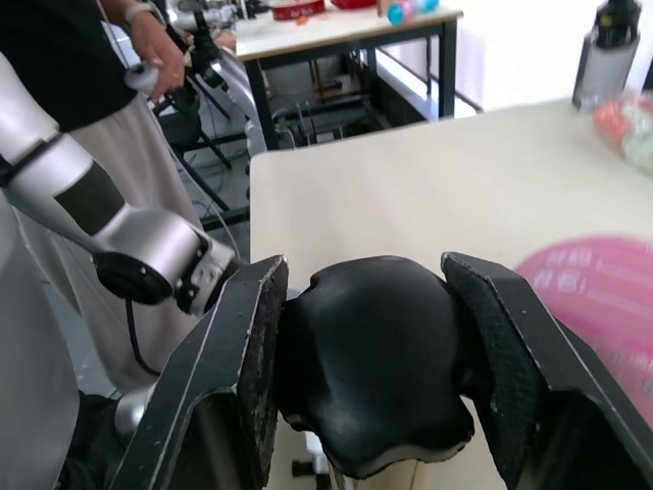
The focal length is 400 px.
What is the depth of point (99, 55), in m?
0.705
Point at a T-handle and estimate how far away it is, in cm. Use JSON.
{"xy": [373, 384], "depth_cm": 6.9}
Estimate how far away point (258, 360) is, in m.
0.068
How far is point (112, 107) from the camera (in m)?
0.743
